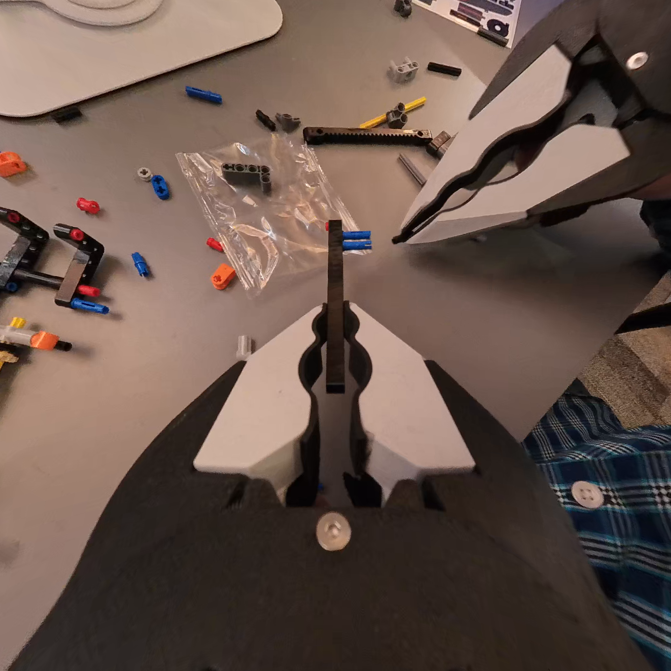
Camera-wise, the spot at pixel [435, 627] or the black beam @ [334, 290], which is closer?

spot at pixel [435, 627]

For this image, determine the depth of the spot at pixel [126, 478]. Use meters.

0.061

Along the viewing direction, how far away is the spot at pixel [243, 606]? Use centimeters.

4.1

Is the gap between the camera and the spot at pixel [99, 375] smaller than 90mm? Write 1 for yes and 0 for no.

0

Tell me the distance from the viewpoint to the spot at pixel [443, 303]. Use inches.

7.8

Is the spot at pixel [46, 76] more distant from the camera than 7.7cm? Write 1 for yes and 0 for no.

1

